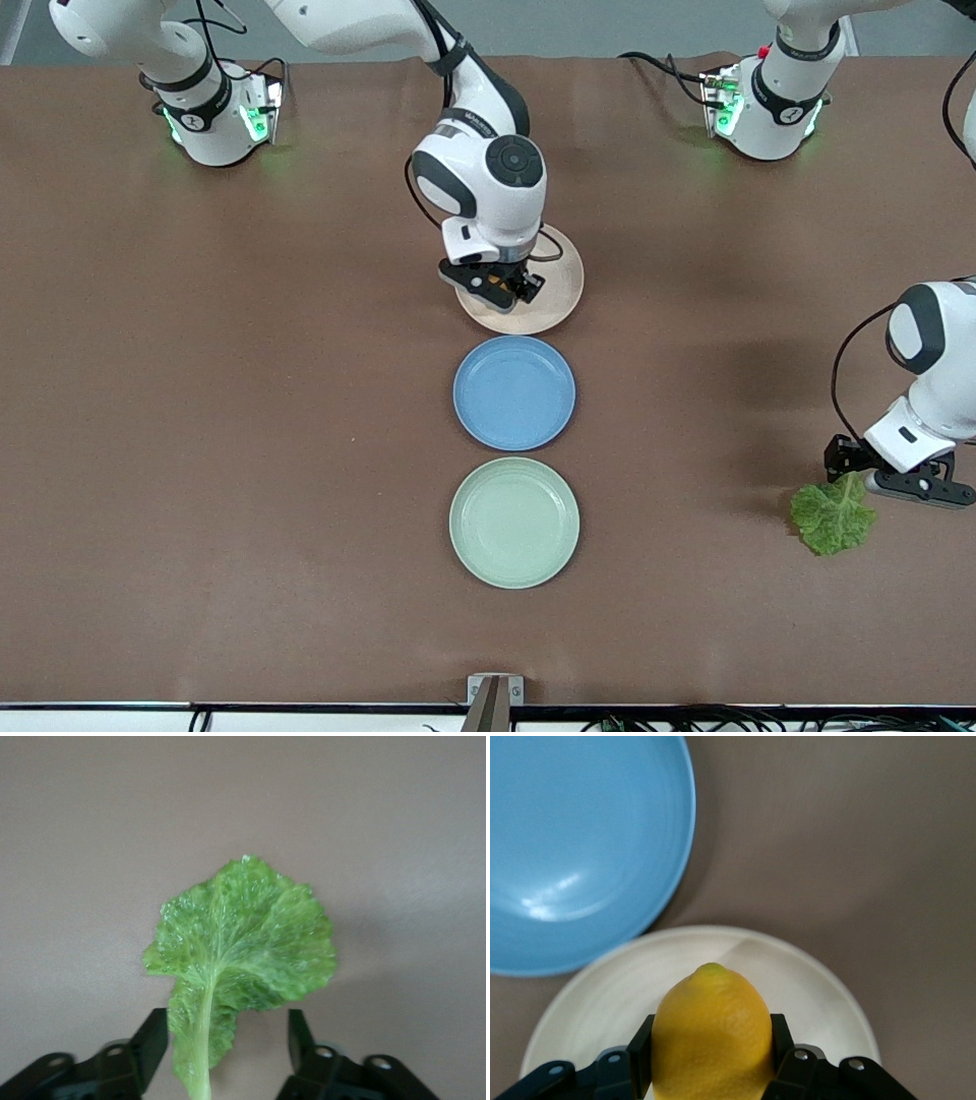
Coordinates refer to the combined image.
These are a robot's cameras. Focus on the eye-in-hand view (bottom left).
Operator: how should u move the fingers to reach the lettuce at x=244, y=948 (side, height, depth)
Robot: Right 0.4 in; up 1.6 in; forward 1.6 in
